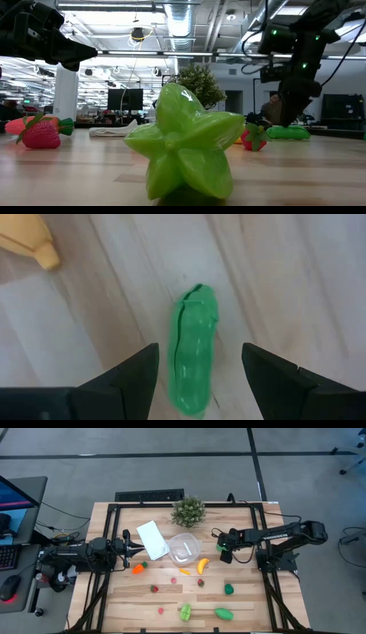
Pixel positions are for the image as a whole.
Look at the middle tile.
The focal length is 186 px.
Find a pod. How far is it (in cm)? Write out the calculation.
Pixel: (191, 351)
Opposite edges: (168, 348), (213, 352)
Apparent span = sqrt((213 - 168)**2 + (352 - 348)**2) = 45 px
Actual span ~ 2.9 cm
Distance from the camera = focal length * actual span / apparent span = 186 * 2.9 / 45 = 12.0 cm
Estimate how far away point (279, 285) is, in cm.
14.6
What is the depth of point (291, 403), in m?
0.07
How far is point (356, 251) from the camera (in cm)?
15.1
